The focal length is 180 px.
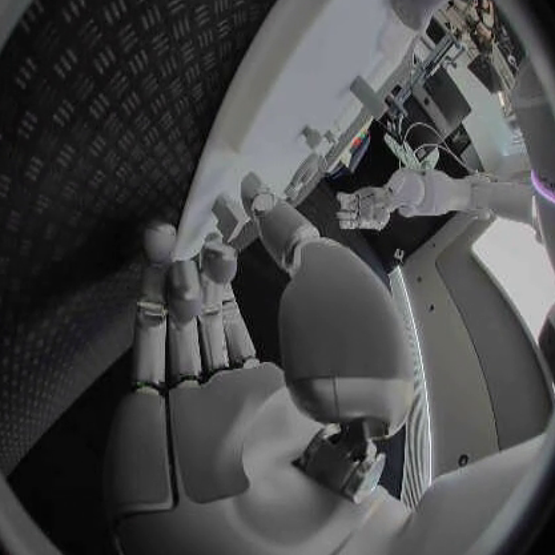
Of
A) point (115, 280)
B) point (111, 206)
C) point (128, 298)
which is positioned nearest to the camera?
point (111, 206)

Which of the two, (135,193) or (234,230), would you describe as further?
(234,230)

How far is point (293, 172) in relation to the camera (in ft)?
0.88

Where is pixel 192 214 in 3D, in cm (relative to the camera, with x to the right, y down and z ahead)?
(-6.1, -3.6, 11.6)

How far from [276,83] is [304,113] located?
5.4 cm

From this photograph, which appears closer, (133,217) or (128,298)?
(133,217)

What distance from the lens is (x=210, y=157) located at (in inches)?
3.40

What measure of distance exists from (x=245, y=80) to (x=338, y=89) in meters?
0.10

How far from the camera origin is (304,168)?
265 millimetres

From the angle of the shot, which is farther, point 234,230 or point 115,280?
point 234,230

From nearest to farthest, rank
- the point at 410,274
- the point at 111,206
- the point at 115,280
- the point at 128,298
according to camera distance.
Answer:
the point at 111,206 < the point at 115,280 < the point at 128,298 < the point at 410,274

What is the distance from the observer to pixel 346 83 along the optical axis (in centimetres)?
11.1

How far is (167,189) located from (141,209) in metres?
0.02

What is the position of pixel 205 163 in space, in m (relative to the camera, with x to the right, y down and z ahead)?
(-0.040, -0.051, 0.086)

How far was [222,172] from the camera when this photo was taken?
11.0 centimetres

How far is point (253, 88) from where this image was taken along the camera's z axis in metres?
0.06

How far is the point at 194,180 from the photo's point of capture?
0.09 metres

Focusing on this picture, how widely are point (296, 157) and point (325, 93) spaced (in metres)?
0.12

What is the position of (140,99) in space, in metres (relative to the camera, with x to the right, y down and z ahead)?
(-0.045, -0.047, 0.035)

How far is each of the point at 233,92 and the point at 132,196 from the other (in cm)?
6.1

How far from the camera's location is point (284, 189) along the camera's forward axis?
0.30m

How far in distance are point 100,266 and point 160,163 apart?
57 mm

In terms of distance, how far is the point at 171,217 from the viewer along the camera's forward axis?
99 mm
